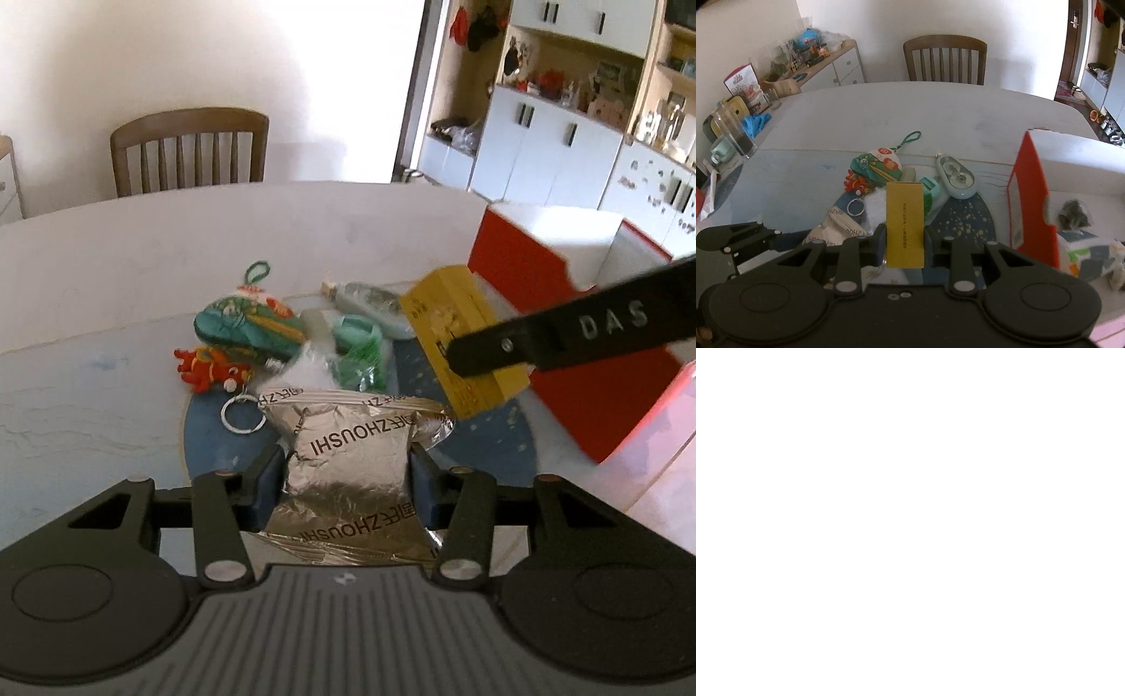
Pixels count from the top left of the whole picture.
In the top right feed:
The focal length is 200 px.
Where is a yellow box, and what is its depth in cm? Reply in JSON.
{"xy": [904, 222], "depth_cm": 14.2}
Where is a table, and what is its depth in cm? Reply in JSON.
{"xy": [910, 107], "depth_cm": 44.6}
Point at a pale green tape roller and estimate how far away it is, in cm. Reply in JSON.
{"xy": [956, 179], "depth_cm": 28.5}
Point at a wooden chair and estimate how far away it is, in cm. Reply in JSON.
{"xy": [945, 42], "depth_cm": 86.2}
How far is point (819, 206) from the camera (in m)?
0.306
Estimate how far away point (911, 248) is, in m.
0.138
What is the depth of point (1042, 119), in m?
0.370
